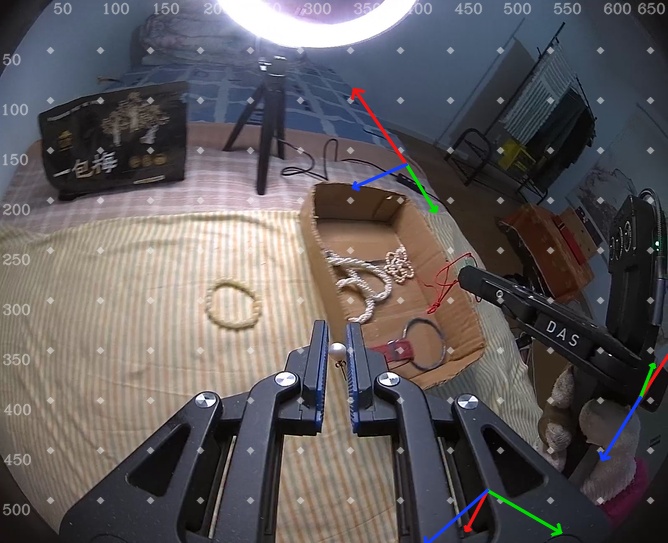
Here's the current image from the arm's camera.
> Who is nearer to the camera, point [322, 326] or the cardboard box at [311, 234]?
point [322, 326]
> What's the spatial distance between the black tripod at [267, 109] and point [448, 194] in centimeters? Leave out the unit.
144.5
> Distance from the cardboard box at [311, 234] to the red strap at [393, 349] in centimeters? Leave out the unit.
14.9
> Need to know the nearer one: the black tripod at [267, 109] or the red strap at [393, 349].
red strap
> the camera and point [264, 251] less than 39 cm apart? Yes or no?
yes
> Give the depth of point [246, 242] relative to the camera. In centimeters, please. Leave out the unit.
29.8
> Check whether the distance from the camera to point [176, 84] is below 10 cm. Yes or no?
no
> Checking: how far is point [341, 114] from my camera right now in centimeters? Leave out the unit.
73.3
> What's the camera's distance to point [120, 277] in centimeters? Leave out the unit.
20.7
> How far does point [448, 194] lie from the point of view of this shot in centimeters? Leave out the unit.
147.5
